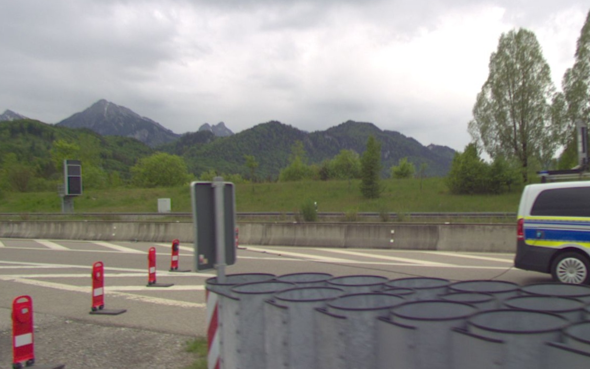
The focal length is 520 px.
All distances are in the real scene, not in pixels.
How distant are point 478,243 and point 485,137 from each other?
31.5 metres

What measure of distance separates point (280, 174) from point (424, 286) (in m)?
60.2

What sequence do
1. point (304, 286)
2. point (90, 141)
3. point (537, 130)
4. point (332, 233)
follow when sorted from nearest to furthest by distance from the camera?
1. point (304, 286)
2. point (332, 233)
3. point (537, 130)
4. point (90, 141)

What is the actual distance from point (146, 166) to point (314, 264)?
2475 inches

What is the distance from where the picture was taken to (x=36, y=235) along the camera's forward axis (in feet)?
93.3

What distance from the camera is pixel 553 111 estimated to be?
38.1 metres

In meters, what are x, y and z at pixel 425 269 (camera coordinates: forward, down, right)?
(12.06, 1.96, 3.10)

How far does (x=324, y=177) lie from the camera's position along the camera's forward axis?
63.2 m

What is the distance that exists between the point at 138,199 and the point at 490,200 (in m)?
38.5

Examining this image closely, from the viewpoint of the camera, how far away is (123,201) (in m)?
59.9

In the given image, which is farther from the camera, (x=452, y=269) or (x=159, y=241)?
(x=159, y=241)

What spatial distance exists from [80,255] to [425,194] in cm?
3256

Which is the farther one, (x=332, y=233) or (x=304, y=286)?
(x=332, y=233)

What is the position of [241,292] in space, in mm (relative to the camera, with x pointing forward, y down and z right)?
(9327, 1848, -918)

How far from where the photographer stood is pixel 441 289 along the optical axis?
8.99 m

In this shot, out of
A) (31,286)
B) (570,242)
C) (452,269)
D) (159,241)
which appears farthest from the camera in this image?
(159,241)

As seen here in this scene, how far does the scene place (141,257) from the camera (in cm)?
1691

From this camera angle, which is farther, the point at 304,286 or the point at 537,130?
the point at 537,130

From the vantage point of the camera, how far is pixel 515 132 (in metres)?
41.9

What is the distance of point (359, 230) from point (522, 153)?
95.6ft

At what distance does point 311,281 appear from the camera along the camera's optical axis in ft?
33.9

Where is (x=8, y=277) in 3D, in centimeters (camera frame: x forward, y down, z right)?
(1223, 201, -623)

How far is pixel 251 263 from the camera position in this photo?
14188 millimetres
